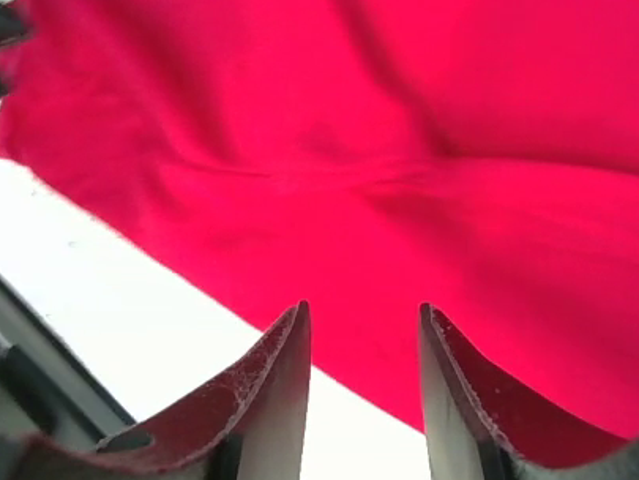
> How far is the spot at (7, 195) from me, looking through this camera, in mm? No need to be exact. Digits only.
331
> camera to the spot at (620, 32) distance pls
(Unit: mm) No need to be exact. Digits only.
171
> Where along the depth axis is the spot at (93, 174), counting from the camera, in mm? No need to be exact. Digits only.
289
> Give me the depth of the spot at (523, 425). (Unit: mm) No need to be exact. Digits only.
78
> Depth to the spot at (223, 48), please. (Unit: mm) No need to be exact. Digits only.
242
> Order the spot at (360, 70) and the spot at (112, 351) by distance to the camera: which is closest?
spot at (360, 70)
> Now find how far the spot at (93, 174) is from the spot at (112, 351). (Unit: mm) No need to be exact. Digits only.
84
